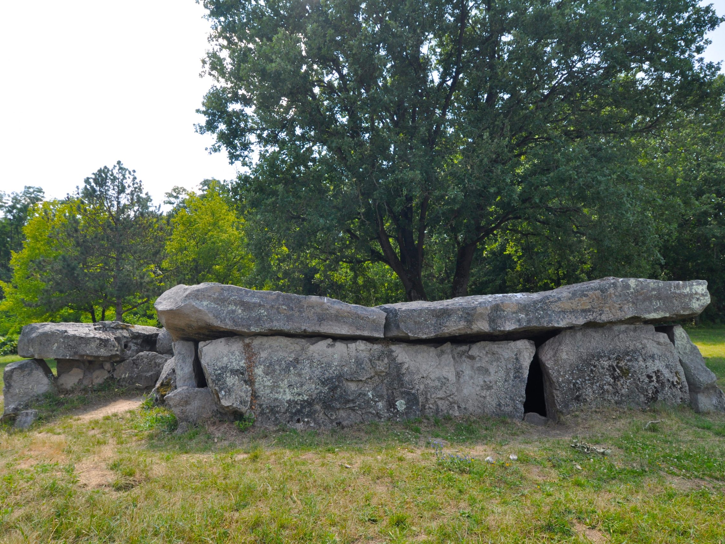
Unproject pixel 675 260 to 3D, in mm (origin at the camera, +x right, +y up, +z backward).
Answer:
(17244, 626, -27096)

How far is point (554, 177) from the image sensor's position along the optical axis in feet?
39.9

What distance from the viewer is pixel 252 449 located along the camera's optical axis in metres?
7.30

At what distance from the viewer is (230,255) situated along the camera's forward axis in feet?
80.3

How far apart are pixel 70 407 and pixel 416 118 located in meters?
12.2

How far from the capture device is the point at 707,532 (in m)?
4.47

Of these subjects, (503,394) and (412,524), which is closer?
(412,524)

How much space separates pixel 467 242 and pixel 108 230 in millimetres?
14691

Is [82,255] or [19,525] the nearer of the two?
[19,525]

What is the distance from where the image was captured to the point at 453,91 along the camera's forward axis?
1522 centimetres

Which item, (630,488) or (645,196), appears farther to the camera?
(645,196)

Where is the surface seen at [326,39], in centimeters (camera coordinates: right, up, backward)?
(-101, 649, -1357)

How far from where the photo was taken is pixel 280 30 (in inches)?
526

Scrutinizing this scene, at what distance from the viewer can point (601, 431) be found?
8120mm

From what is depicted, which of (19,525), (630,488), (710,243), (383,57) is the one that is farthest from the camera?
(710,243)

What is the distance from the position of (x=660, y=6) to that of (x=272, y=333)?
1348 centimetres

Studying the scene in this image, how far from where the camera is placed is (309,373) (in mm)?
8737

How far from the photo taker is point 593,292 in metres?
9.04

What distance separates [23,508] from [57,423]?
5.34 metres

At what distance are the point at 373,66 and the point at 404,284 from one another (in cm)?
671

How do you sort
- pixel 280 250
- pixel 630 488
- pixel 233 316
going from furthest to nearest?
pixel 280 250
pixel 233 316
pixel 630 488

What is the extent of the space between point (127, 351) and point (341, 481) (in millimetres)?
8755

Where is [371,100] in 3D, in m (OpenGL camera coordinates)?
(0.24, 4.78, -13.59)
